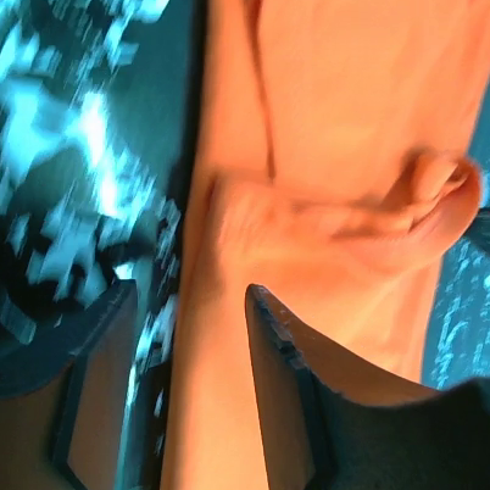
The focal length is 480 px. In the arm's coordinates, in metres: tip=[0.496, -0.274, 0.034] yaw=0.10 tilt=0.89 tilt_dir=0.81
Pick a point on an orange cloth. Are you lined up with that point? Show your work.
Orange cloth: pixel (350, 48)
Going straight down, the gripper lands at: (157, 279)
Offset right in the image ≈ 0.087 m
Offset up in the image ≈ 0.077 m
Image right, in the arm's axes = (cos(yaw), sin(yaw)) = (cos(0.10), sin(0.10)) = (0.995, 0.100)
Image up, in the arm's axes = (-sin(yaw), cos(yaw)) = (-0.100, 0.995)
Move = offset right × image right + offset up × image up = 0.087 × (0.995, 0.100) + 0.077 × (-0.100, 0.995) = (0.079, 0.085) m
Goal = tip + move = (0.496, -0.274) + (0.079, 0.085) = (0.575, -0.189) m
Length of the move = √(0.079² + 0.085²) = 0.116 m
Lined up (within 0.02 m)? 0.116 ≥ 0.02, so no
